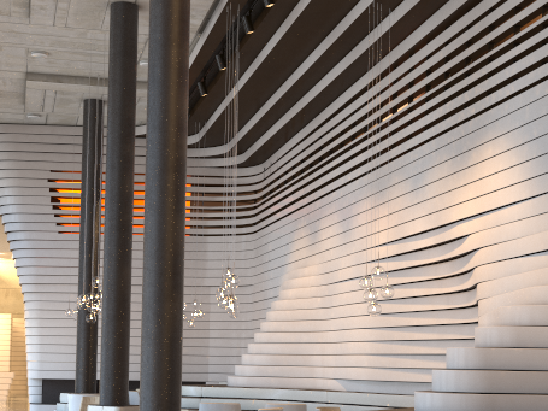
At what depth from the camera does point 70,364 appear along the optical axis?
2191 cm

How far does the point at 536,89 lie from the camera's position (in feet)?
33.0

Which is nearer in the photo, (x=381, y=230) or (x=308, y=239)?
(x=381, y=230)

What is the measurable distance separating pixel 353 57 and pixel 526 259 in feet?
18.0

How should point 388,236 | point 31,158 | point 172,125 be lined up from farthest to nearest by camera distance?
point 31,158
point 388,236
point 172,125

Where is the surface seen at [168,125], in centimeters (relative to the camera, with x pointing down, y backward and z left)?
(-71, -962, 95)

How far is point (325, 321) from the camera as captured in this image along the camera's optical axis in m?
16.2

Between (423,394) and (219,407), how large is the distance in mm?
5920

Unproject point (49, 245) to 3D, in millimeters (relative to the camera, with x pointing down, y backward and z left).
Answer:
(834, -22077, 4657)

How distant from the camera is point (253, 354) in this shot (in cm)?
1709

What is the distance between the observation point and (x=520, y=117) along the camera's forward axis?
10.3 metres

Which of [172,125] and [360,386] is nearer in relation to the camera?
[172,125]

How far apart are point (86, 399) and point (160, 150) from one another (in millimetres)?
7199

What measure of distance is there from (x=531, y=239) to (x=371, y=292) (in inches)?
108

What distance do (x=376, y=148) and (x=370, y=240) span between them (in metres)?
1.24

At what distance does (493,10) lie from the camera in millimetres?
11403

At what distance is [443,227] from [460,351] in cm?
385

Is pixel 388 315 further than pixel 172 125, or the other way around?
pixel 388 315

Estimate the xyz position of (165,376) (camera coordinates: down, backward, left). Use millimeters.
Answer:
(1511, -9290, 958)

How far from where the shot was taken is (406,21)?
13.0 metres

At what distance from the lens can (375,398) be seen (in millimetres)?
14313

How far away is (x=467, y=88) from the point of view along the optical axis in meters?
11.8

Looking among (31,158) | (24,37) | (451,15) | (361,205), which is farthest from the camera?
(31,158)
